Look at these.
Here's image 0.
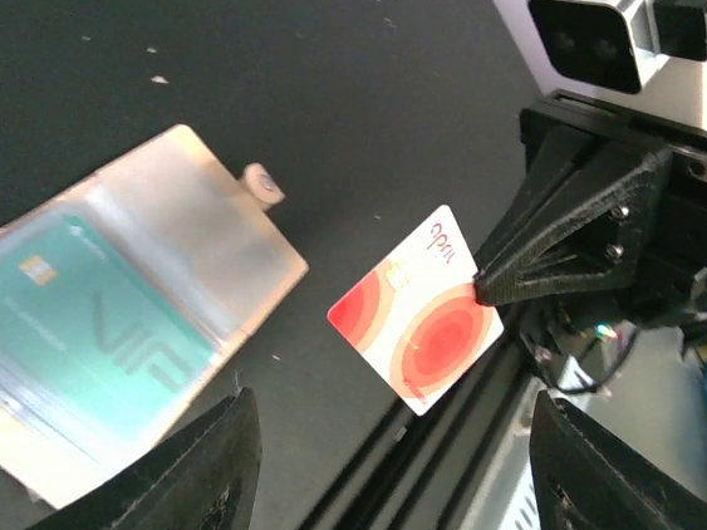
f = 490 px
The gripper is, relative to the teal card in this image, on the right.
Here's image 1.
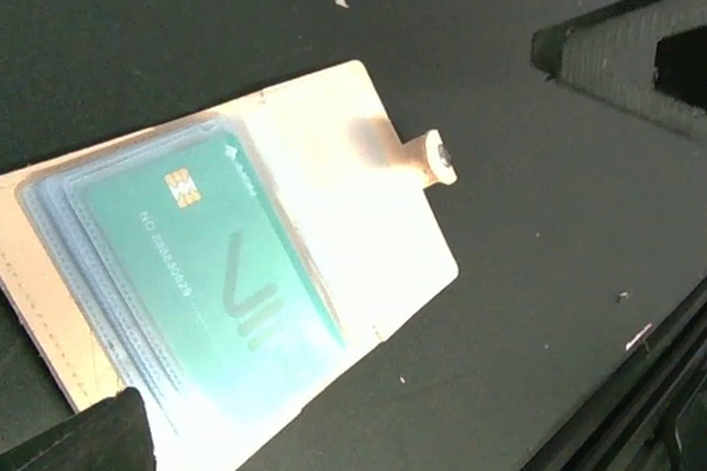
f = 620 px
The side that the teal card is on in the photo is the left.
